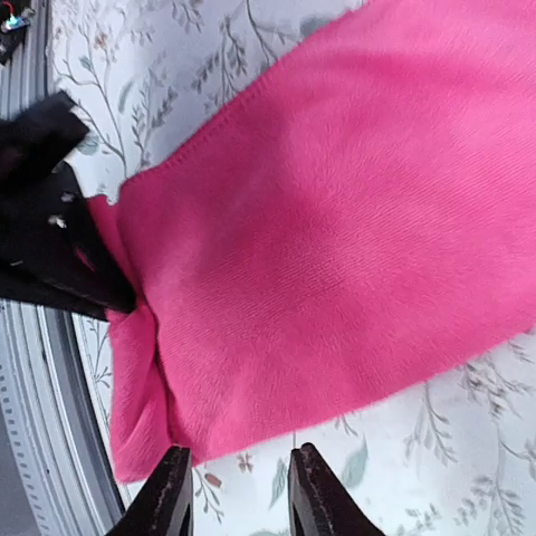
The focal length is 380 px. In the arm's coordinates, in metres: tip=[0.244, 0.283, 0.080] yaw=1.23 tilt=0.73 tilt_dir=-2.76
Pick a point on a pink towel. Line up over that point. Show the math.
Pink towel: pixel (375, 217)
Going straight down, the gripper lands at: (314, 404)
Offset right in the image ≈ 0.027 m
Offset up in the image ≈ 0.072 m
Image right, in the arm's axes = (cos(yaw), sin(yaw)) = (cos(1.23), sin(1.23)) = (0.334, 0.942)
Image up, in the arm's axes = (-sin(yaw), cos(yaw)) = (-0.942, 0.334)
Move = offset right × image right + offset up × image up = 0.027 × (0.334, 0.942) + 0.072 × (-0.942, 0.334) = (-0.059, 0.049) m
New position = tip + move = (0.244, 0.283) + (-0.059, 0.049) = (0.185, 0.332) m
Length of the move = √((-0.059)² + 0.049²) = 0.077 m
Lined up already (within 0.02 m)? 0.077 ≥ 0.02, so no
